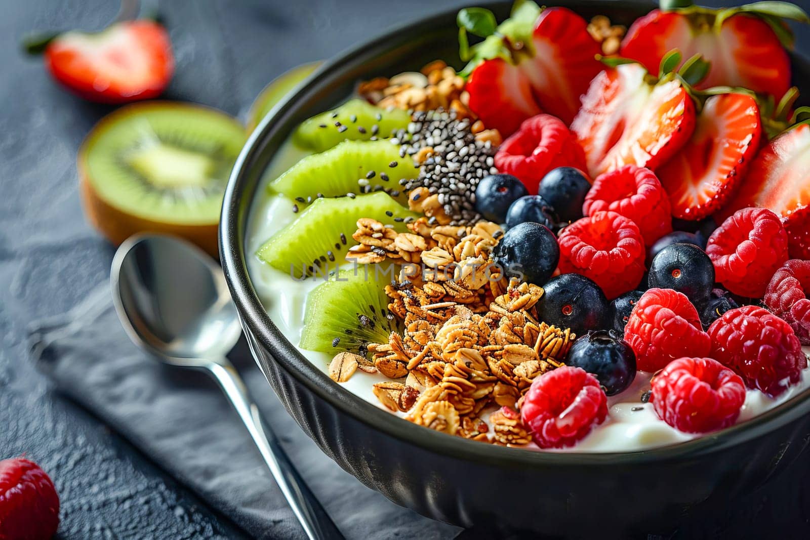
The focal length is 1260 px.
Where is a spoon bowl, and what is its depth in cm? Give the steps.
Pixel: (173, 298)
Edge pixels: (121, 244), (225, 353)
Size in the image = sqrt((225 - 121)^2 + (353 - 244)^2) = 151 px
Physical size ≈ 3.8 cm
Depth = focal length * physical size / size in the image = 1260 * 3.8 / 151 = 31.7 cm
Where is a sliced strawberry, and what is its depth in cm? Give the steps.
Pixel: (716, 44)
Edge pixels: (629, 30), (789, 59)
Size in the image = sqrt((789 - 629)^2 + (59 - 30)^2) = 163 px
Physical size ≈ 3.8 cm
Depth = focal length * physical size / size in the image = 1260 * 3.8 / 163 = 29.4 cm
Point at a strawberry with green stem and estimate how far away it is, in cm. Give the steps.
Pixel: (638, 113)
Edge pixels: (585, 151), (707, 62)
Size in the image = sqrt((707 - 585)^2 + (151 - 62)^2) = 151 px
Physical size ≈ 3.5 cm
Depth = focal length * physical size / size in the image = 1260 * 3.5 / 151 = 29.2 cm
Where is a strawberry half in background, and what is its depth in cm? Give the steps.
Pixel: (111, 60)
Edge pixels: (30, 51), (172, 60)
Size in the image = sqrt((172 - 30)^2 + (60 - 51)^2) = 142 px
Physical size ≈ 4.4 cm
Depth = focal length * physical size / size in the image = 1260 * 4.4 / 142 = 39.0 cm
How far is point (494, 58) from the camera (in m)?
0.299
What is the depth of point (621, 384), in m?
0.246
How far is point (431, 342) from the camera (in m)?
0.256
